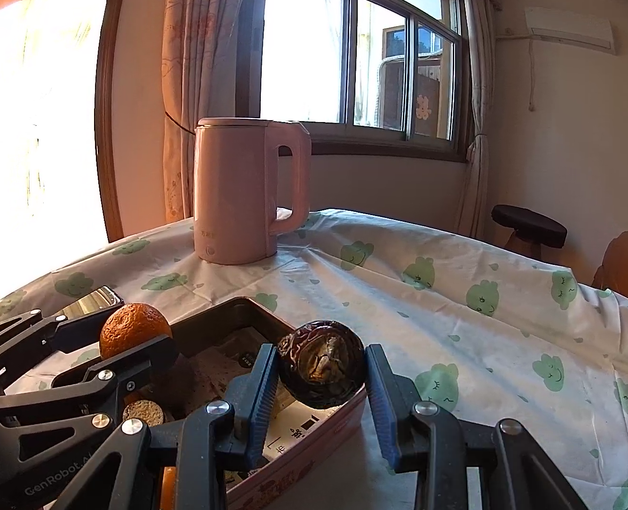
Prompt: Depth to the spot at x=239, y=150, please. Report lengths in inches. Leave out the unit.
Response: 14.7

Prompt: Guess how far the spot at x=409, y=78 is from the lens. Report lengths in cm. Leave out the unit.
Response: 153.8

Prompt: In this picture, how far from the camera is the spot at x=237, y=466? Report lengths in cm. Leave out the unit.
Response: 6.1

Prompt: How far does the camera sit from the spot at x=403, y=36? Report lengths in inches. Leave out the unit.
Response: 56.8

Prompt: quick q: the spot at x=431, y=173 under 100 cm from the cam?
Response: no

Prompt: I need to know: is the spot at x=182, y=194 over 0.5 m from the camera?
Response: yes

